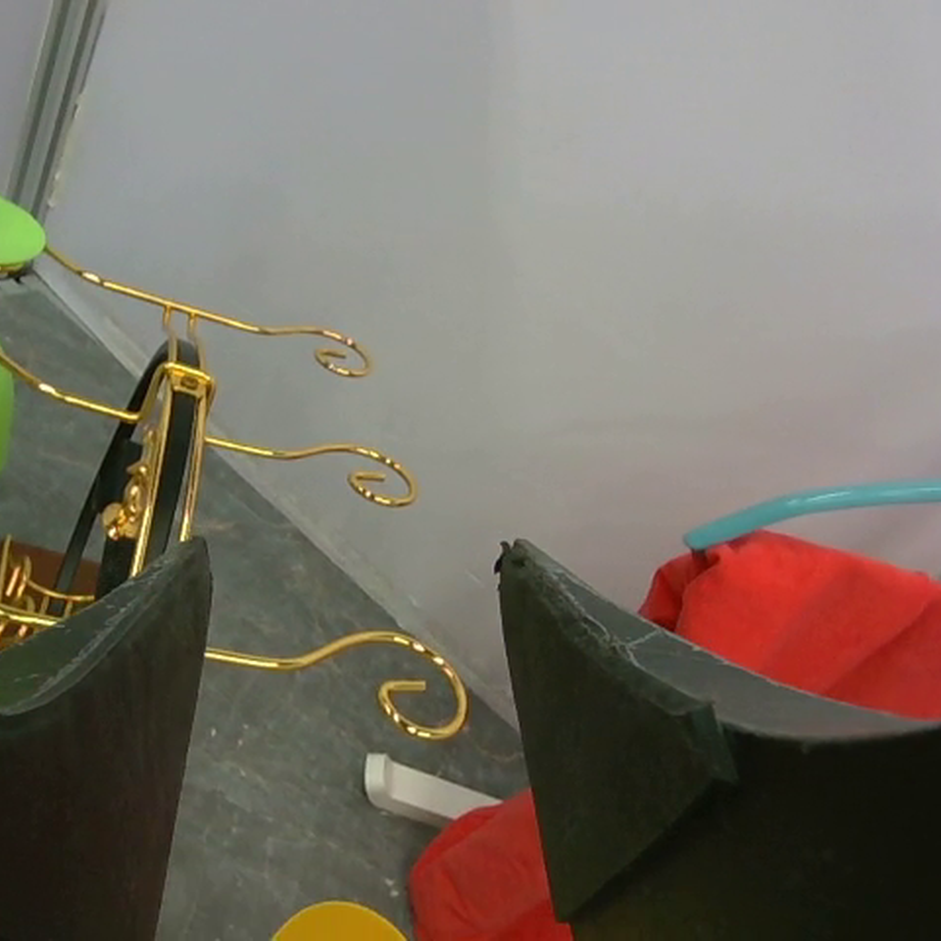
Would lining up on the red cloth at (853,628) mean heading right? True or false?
True.
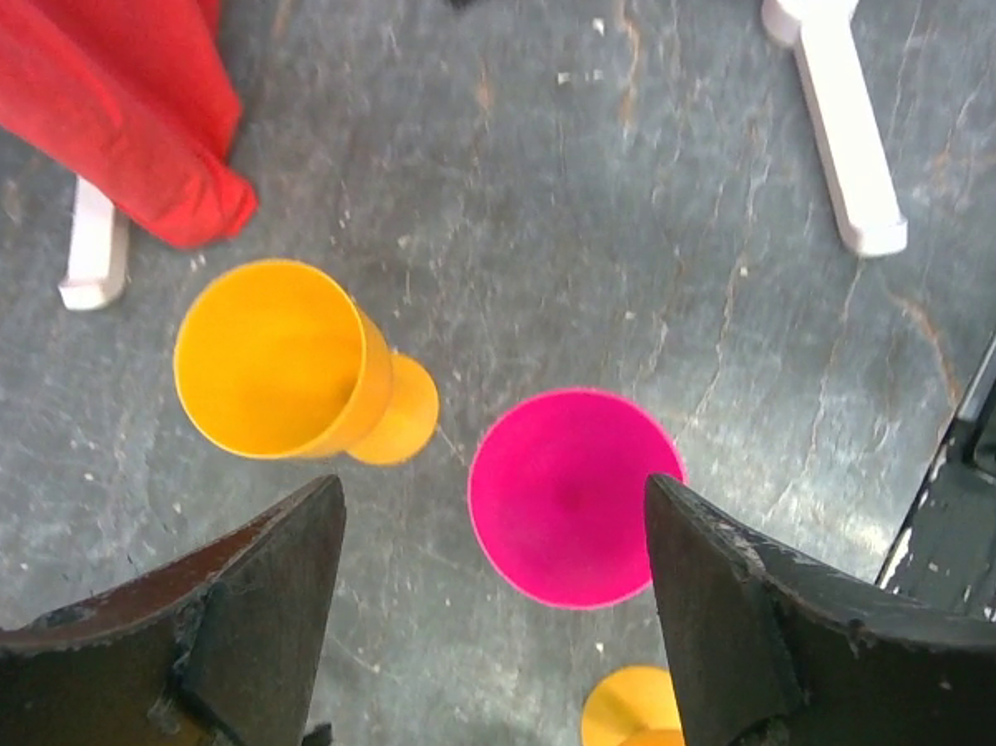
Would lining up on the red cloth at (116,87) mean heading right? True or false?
False.
